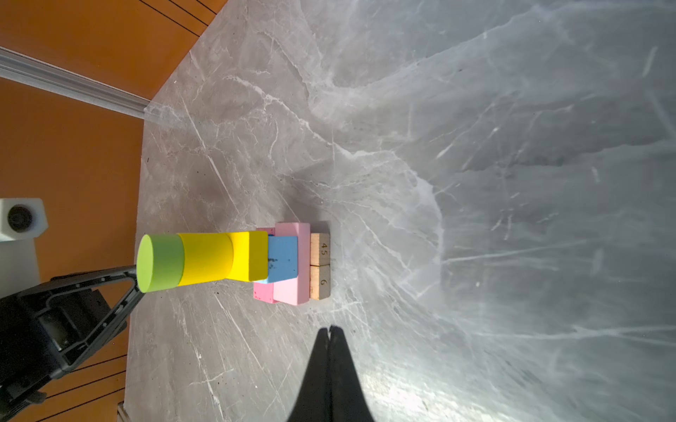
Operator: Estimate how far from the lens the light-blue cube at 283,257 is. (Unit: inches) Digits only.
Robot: 6.8
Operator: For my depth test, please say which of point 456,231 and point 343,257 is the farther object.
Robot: point 343,257
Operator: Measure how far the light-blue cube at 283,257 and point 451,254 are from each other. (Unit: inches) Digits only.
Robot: 4.4
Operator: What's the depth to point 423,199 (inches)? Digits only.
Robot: 6.2
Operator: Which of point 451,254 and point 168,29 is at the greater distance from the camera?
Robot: point 168,29
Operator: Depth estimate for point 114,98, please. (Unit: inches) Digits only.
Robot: 24.7
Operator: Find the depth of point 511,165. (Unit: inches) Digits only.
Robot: 5.1
